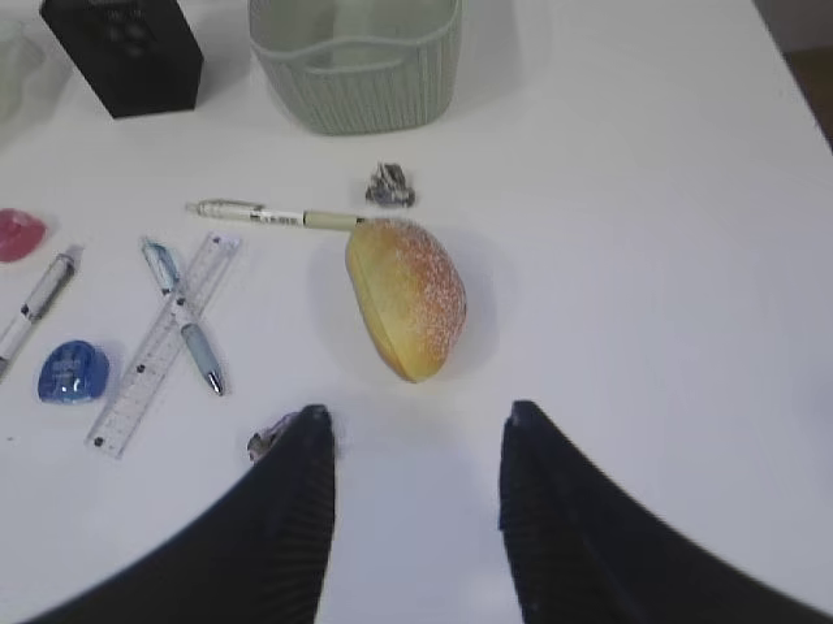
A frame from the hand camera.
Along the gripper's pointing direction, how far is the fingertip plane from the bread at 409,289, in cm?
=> 22.2
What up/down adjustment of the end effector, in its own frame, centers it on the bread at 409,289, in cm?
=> down 7.4
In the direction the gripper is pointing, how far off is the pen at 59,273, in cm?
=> 32.6
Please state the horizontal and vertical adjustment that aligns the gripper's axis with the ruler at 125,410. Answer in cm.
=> left 17.4 / down 16.1
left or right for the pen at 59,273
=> left
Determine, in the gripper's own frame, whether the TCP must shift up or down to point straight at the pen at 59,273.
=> down
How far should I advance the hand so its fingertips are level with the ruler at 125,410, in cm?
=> 23.6
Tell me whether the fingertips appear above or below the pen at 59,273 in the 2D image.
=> Below.
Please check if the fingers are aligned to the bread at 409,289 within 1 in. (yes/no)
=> No.
